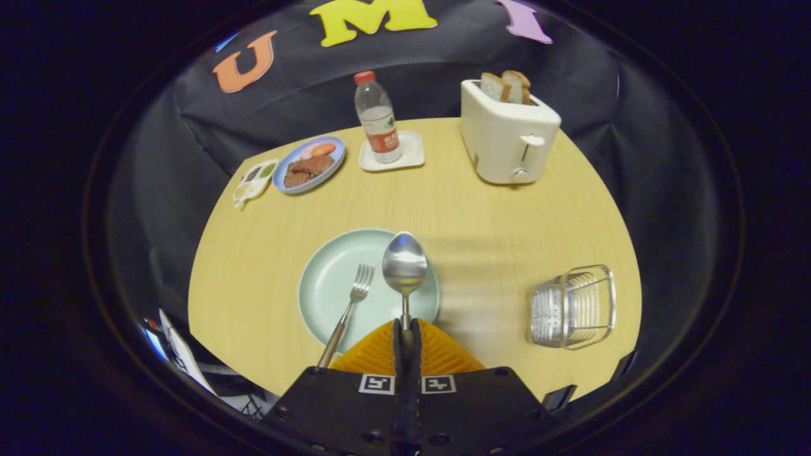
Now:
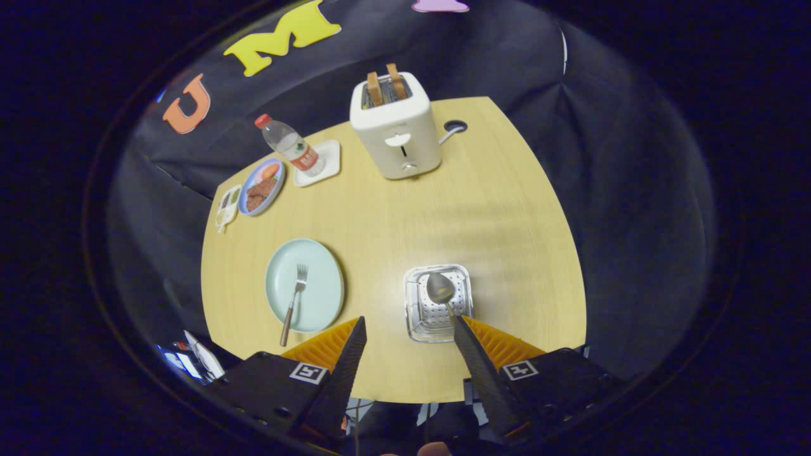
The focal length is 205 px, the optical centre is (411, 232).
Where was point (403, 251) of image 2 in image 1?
[508, 262]
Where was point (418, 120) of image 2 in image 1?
[551, 128]
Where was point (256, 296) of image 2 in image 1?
[274, 296]
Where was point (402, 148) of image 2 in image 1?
[525, 151]
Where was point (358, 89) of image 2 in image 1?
[469, 85]
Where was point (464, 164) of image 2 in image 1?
[554, 184]
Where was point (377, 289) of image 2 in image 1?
[476, 305]
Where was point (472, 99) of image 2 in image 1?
hidden
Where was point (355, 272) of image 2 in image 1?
[447, 283]
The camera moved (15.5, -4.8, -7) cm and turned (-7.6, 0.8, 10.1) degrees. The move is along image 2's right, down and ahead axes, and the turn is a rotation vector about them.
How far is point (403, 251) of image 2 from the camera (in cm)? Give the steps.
In image 1: (508, 262)
Lens distortion: too large to triangulate
Estimated depth ≈ 34.5 cm
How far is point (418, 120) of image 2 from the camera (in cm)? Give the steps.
In image 1: (551, 128)
Lens distortion: too large to triangulate
Estimated depth ≈ 24.9 cm
